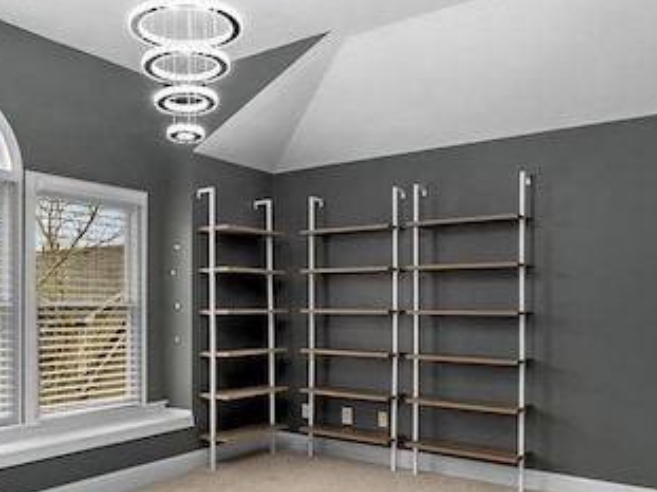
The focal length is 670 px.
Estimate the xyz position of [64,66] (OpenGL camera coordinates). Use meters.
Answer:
(-1.82, 1.24, -4.44)

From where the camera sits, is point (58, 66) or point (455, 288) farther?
point (455, 288)

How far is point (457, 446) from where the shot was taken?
5.11m

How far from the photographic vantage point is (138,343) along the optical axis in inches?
196

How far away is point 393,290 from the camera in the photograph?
5505mm

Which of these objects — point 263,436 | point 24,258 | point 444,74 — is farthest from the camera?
point 263,436

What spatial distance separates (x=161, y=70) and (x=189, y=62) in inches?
5.1

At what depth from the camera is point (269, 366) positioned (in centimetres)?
589

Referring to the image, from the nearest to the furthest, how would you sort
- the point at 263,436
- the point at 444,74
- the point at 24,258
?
the point at 24,258, the point at 444,74, the point at 263,436

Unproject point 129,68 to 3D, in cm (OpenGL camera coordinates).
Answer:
(-151, 134, -495)

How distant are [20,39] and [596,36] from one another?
11.7ft

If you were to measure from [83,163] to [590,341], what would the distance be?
372 cm

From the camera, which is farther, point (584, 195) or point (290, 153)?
point (290, 153)

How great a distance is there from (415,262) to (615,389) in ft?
5.33

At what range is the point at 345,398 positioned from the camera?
18.7 ft

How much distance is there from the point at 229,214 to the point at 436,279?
1770 mm

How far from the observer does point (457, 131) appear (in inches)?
209

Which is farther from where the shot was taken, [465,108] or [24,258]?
[465,108]

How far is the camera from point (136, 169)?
5.00 meters

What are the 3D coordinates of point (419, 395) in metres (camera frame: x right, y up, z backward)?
(0.70, -1.21, -5.42)

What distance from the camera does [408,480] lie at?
16.5 feet

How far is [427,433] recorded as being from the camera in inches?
212

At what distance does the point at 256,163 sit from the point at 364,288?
1447 mm
